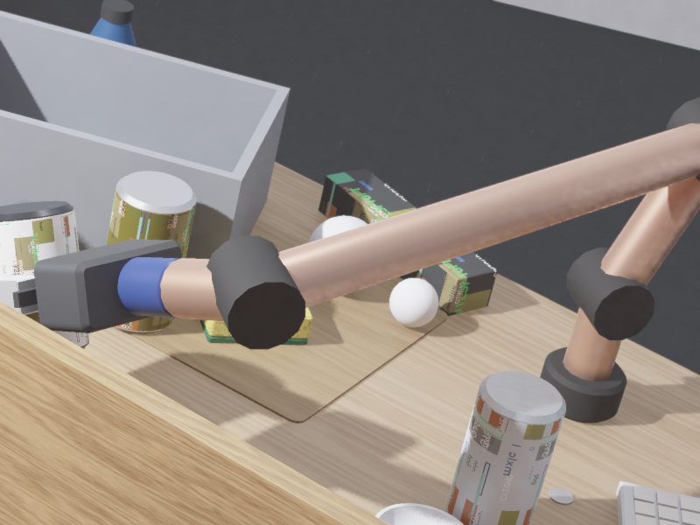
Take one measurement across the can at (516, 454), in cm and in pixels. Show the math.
Physical size ~ 6.5 cm
Edge pixels: (465, 440), (549, 464)
Size in pixels = sqrt((549 - 465)**2 + (464 - 440)**2) = 87 px
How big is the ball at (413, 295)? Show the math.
Physical size ~ 4.2 cm
Edge pixels: (413, 278), (413, 326)
Size in pixels = 326 - 278 = 48 px
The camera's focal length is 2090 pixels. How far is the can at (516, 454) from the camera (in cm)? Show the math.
Depth = focal length * physical size / size in pixels = 2090 * 6.5 / 87 = 156.1 cm
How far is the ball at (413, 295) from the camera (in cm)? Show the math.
Depth = focal length * physical size / size in pixels = 2090 * 4.2 / 48 = 182.9 cm
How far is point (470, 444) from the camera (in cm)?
155.7
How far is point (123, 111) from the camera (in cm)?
194.8
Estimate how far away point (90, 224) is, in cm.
178.9
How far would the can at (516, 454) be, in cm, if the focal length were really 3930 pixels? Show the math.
Depth = focal length * physical size / size in pixels = 3930 * 6.5 / 87 = 293.6 cm
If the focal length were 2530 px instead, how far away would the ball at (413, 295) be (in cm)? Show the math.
Depth = focal length * physical size / size in pixels = 2530 * 4.2 / 48 = 221.4 cm
